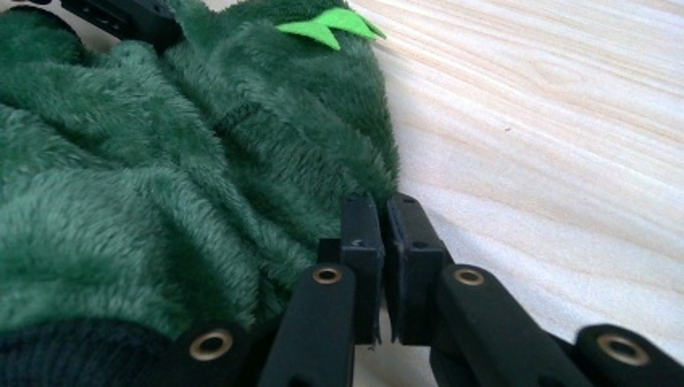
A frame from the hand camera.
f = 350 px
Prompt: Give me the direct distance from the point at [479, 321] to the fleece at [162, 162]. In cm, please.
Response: 8.5 cm

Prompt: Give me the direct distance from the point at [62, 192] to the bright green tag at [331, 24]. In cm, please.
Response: 8.2 cm

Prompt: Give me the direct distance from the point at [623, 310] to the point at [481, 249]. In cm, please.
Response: 4.1 cm

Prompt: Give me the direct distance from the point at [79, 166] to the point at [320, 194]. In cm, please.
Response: 6.2 cm

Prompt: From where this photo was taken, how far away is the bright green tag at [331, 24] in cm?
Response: 10.3 cm

